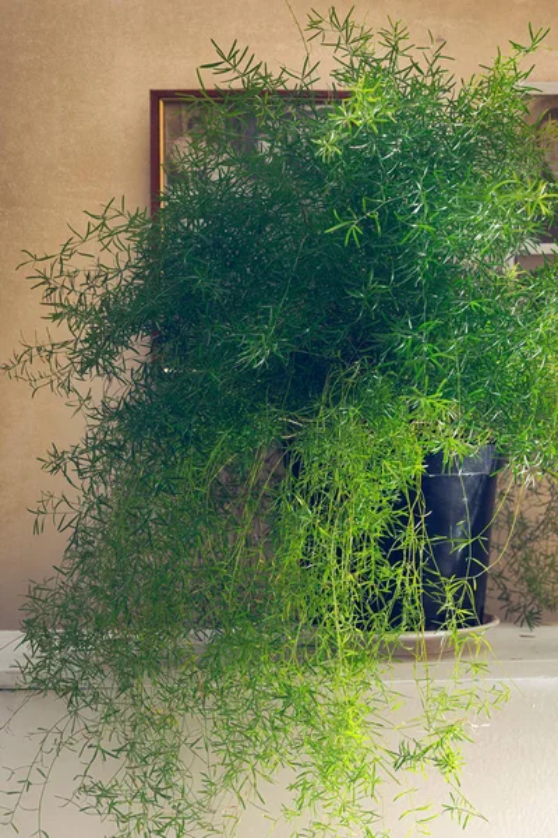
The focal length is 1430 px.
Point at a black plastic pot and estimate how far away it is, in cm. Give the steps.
Position in the image: (445, 546)
Edge pixels: (412, 627), (484, 446)
Size in pixels = √((484 - 412)² + (627 - 446)²) = 195 px
True size ≈ 18.5 cm
Distance from the camera = focal length · true size / size in pixels = 1430 · 18.5 / 195 = 135.7 cm
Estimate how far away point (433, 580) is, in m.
1.356
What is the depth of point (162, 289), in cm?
133.9
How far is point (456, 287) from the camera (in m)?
1.296
